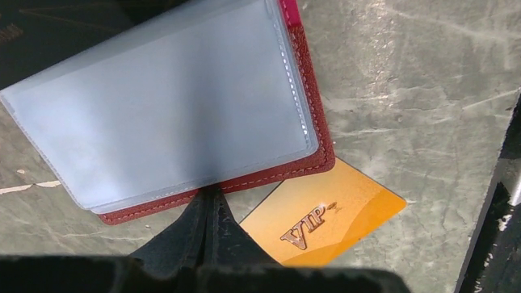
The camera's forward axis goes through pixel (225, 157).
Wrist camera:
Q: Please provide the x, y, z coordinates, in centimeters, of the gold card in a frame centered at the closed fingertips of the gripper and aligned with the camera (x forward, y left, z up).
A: [0.6, -5.1, -0.5]
